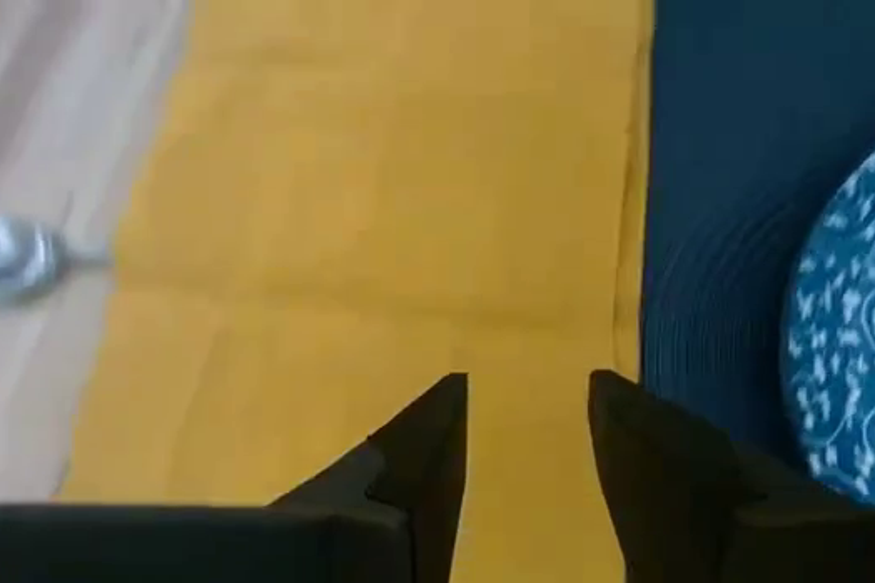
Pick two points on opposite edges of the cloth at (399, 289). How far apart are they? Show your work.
Actual size ≈ 23.3 cm
Edge pixels: (118, 269), (636, 306)
Size in the image = √((636 − 118)² + (306 − 269)²) = 519 px
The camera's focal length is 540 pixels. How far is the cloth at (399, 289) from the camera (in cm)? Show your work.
Depth = focal length × actual size ÷ size in the image = 540 × 23.3 ÷ 519 = 24.2 cm
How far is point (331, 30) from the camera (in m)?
0.27
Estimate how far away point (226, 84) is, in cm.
26.6
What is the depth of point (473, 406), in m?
0.21
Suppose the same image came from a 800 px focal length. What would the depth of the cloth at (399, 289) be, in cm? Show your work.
Depth = focal length × actual size ÷ size in the image = 800 × 23.3 ÷ 519 = 35.9 cm
